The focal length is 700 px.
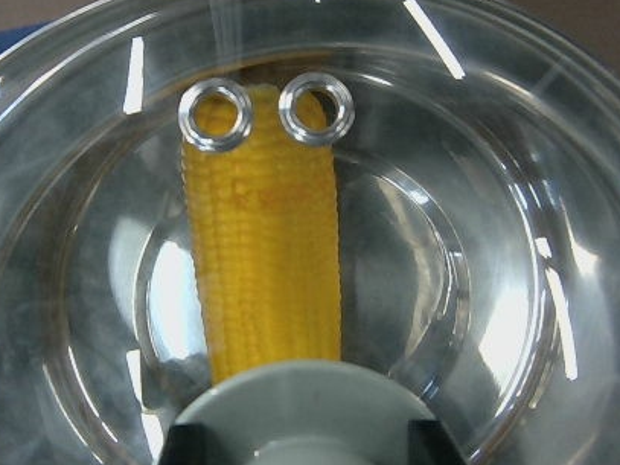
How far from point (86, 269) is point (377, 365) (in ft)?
0.39

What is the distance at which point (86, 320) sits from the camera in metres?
0.28

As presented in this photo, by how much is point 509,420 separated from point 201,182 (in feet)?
0.49

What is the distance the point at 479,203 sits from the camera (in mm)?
268

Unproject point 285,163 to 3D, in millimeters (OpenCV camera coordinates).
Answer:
(-8, -22, 225)

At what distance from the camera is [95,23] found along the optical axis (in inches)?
7.18

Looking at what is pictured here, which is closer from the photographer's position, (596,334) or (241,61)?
(241,61)

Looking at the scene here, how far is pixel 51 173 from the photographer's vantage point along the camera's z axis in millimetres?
217

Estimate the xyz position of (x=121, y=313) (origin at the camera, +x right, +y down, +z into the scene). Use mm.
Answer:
(-77, 33, 283)

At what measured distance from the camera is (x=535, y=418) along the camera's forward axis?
0.27 metres

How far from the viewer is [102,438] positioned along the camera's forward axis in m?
0.28

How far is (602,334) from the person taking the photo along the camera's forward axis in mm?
245

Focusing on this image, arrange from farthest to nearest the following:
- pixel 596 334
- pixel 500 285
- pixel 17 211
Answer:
1. pixel 500 285
2. pixel 596 334
3. pixel 17 211

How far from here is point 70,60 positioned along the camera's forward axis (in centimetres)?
18.7

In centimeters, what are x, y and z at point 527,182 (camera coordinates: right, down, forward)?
(7.4, -1.7, 24.7)

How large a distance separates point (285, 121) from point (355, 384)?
92 millimetres

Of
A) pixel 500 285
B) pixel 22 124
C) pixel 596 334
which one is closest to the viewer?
pixel 22 124

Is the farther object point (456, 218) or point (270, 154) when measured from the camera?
point (456, 218)

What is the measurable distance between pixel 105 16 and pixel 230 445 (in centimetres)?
11.4

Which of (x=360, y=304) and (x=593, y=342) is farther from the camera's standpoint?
(x=360, y=304)

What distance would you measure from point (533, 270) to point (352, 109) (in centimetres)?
9.4

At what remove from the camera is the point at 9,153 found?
7.80 inches
